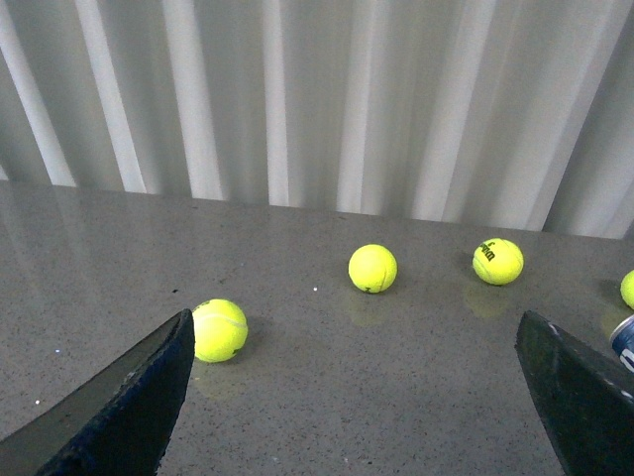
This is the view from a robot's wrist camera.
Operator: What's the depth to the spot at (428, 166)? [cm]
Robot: The camera depth at the spot at (428, 166) is 69.9 centimeters.
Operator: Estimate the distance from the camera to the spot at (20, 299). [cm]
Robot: In this image, the depth of the spot at (20, 299) is roughly 50.7 centimeters.
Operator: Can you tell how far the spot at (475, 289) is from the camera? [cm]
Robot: Along the camera's viewing axis, the spot at (475, 289) is 58.1 centimeters out.
